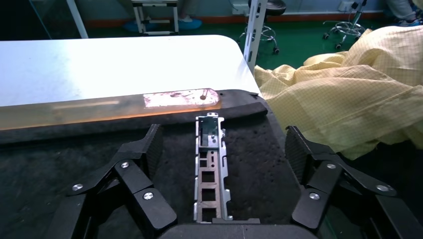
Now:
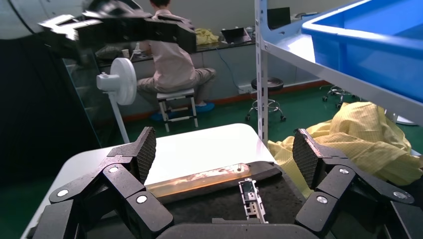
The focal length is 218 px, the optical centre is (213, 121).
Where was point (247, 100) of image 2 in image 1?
[240, 24]
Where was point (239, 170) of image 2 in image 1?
[203, 98]
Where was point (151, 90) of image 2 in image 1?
out of view
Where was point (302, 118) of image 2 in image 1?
[296, 54]
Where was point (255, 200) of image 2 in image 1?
[217, 149]
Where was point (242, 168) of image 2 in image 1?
[208, 96]
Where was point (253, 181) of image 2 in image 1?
[220, 119]
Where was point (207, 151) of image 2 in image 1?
[165, 65]
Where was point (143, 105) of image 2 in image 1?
[116, 9]
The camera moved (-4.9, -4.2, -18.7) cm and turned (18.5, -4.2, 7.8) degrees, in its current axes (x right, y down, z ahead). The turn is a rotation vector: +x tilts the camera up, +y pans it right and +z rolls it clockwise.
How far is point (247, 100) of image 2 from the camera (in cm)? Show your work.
In image 1: (240, 24)
Lens distortion: small
Without the rotation = (240, 24) rotated by (-18.5, 4.2, -7.8) degrees = (246, 96)
Parallax in y = 96 - 100 = -4 px, too small to triangulate
Depth by eye ≈ 279.3 cm
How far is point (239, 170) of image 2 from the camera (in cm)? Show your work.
In image 1: (203, 98)
Lens distortion: small
Without the rotation = (203, 98) rotated by (-18.5, 4.2, -7.8) degrees = (221, 170)
Parallax in x = 221 - 239 = -18 px
Pixels from centre = 221 - 213 = 8 px
Depth = (focal length * move right - pixels from centre * move ahead) / parallax = (218 * (-4.9) - 8 * (-18.7)) / (-18) = (-1068.2 - (-149.6)) / (-18) = -918.6 / (-18) = 51.0 cm
